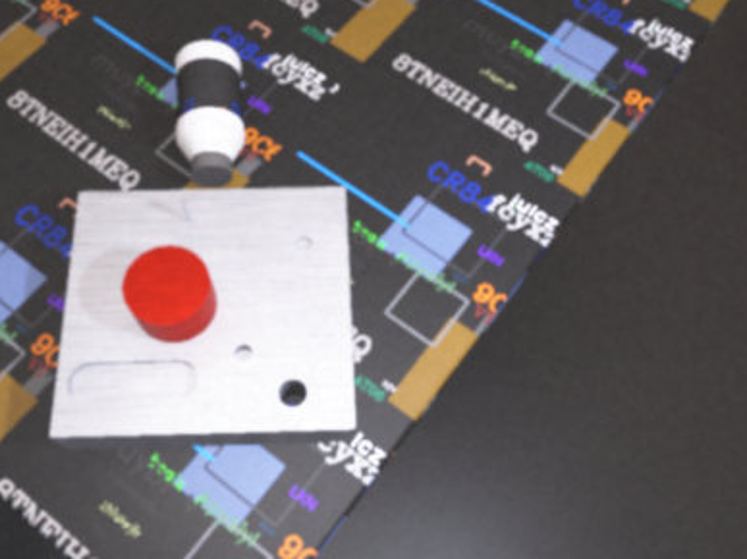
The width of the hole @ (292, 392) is 1.9 centimetres.
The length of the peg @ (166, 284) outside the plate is 3.3 centimetres.
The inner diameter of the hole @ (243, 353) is 1.2 centimetres.
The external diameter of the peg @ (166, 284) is 5.4 centimetres.
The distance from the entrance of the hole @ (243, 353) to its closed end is 1.1 centimetres.
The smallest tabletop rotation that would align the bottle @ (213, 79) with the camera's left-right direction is 84°.
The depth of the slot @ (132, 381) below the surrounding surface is 0.7 centimetres.
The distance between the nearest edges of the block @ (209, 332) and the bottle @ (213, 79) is 1.7 centimetres.
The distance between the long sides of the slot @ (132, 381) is 2.7 centimetres.
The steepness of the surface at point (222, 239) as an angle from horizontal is 0°.
